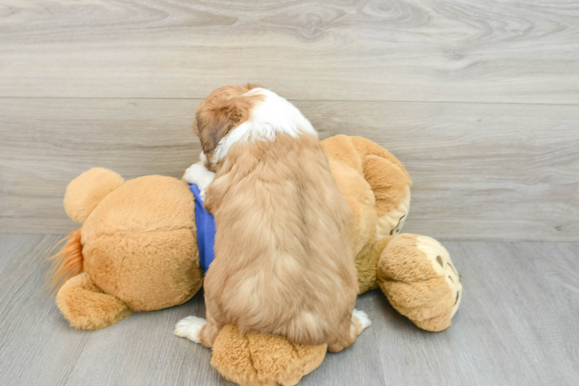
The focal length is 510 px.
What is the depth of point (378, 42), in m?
0.665
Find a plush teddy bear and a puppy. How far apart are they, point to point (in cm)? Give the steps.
Plush teddy bear: pixel (171, 274), depth ≈ 61.3 cm
Puppy: pixel (272, 224), depth ≈ 49.9 cm
Offset across the image ≈ 14.2 cm
Depth offset = 61.3 - 49.9 = 11.4 cm
Straight-line distance = √(offset across the image² + depth offset²) = √(14.2² + 11.4²) = 18.2 cm
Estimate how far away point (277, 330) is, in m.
0.511
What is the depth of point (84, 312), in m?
0.598
